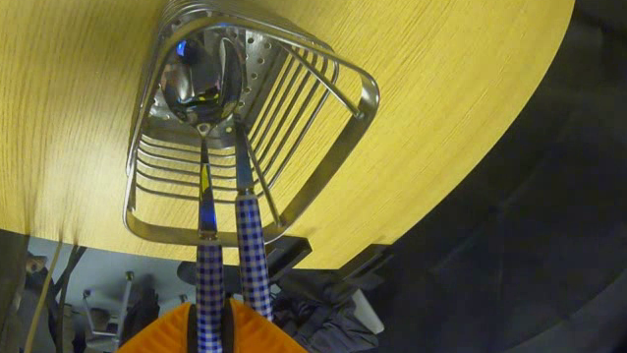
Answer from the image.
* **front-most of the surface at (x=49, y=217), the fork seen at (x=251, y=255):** The fork seen at (x=251, y=255).
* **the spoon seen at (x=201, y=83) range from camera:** 15.0 cm.
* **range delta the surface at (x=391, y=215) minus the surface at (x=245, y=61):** 22.9 cm.
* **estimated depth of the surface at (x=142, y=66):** 16.2 cm.
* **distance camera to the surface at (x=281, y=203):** 30.9 cm.
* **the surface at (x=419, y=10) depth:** 20.3 cm.
